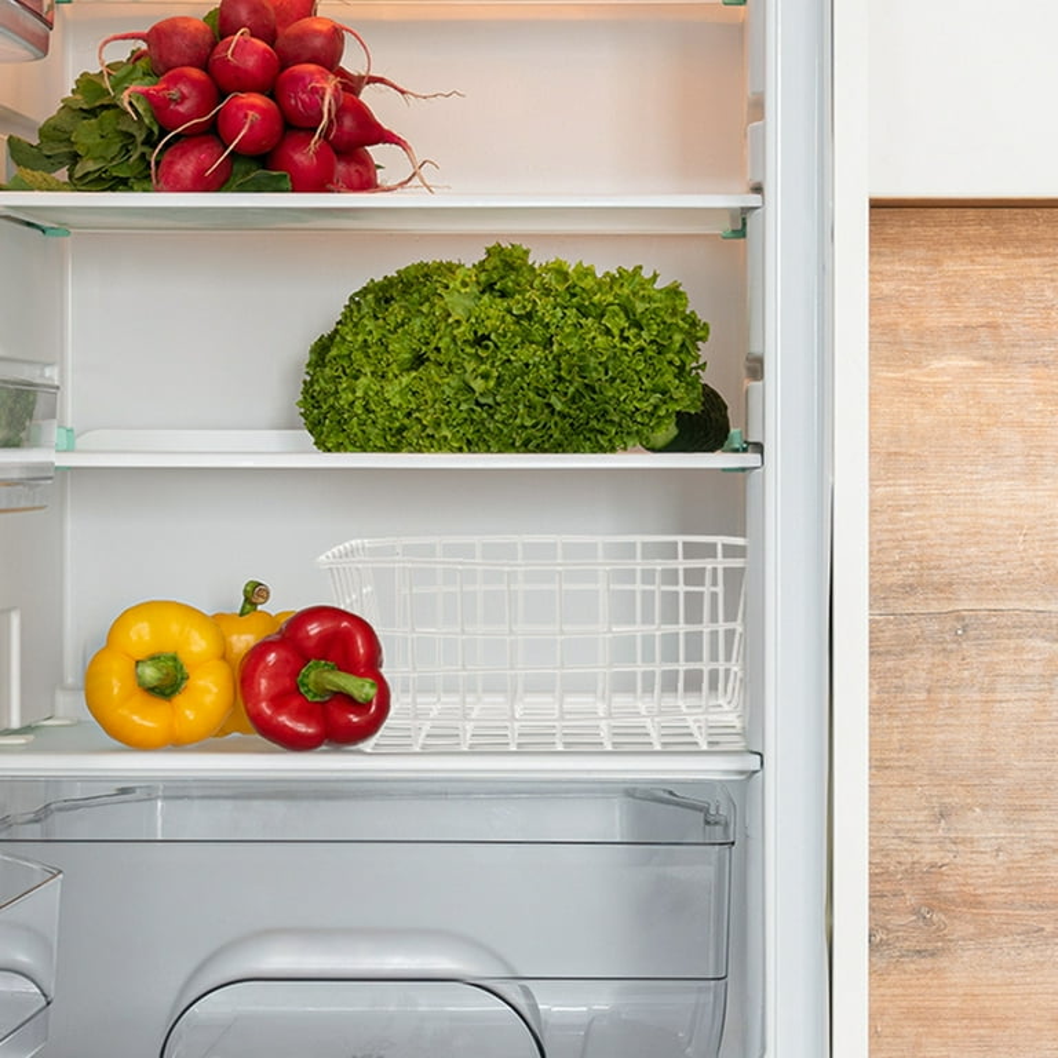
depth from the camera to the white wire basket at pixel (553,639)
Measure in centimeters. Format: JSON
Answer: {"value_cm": 150}
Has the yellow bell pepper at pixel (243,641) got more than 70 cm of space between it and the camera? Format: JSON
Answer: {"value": true}
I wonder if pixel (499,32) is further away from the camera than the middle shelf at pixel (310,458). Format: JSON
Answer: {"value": true}
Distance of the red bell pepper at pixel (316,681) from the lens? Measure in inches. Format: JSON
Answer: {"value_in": 50}
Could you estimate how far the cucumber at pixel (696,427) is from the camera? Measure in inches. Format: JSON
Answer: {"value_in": 54}
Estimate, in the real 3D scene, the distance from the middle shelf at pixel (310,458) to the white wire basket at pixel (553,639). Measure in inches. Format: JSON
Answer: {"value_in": 12}
